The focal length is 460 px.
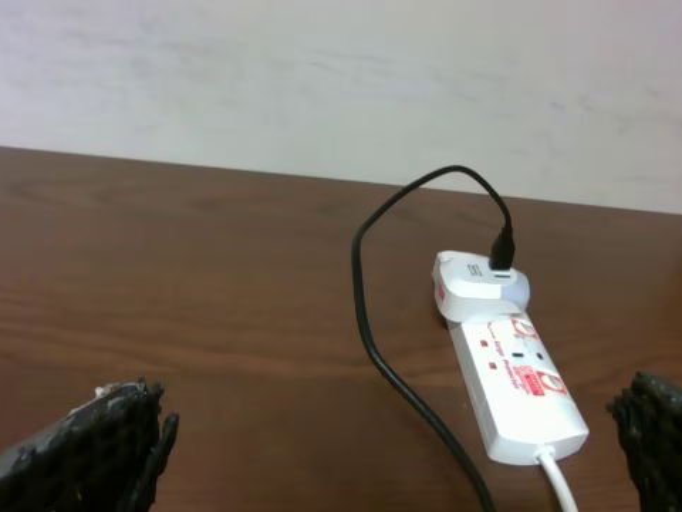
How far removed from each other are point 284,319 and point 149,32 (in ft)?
1.261

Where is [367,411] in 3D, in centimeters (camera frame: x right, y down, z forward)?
(1.7, 9.9, 29.2)

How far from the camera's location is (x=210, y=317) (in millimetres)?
359

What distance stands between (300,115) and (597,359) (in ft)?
1.391

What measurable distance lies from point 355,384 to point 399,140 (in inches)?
14.53

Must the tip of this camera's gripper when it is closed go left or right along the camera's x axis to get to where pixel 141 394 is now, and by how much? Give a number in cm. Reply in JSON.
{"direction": "left", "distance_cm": 4.7}

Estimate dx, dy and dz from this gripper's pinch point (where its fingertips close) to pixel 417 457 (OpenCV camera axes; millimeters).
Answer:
(37, 83, 171)

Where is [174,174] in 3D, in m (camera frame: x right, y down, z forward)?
(-0.201, -0.099, 0.577)

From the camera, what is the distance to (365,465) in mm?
260

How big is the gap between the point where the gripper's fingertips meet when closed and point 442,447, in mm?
201

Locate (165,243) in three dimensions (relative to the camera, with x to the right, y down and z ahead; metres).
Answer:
(-0.161, -0.011, 0.443)

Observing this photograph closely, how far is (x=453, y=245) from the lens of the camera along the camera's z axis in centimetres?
48.5

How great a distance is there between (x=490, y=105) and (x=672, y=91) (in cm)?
23.1

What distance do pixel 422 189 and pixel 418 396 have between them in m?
0.359

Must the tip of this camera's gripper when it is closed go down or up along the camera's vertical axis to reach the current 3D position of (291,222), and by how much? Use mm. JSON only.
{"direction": "up", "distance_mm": 70}

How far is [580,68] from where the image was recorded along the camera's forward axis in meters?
0.532

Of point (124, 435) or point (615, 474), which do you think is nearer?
point (124, 435)

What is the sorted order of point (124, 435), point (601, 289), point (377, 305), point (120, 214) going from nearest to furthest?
point (124, 435), point (377, 305), point (601, 289), point (120, 214)

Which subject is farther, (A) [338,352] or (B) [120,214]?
(B) [120,214]

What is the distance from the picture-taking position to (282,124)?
0.581 m

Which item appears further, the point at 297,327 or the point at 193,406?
the point at 297,327

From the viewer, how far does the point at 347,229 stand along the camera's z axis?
1.621ft

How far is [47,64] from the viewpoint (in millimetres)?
556

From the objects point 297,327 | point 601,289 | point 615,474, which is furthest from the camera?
point 601,289

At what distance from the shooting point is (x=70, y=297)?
36.8 centimetres

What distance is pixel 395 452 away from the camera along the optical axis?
26.8 centimetres

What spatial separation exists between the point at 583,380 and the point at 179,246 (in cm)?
36.2
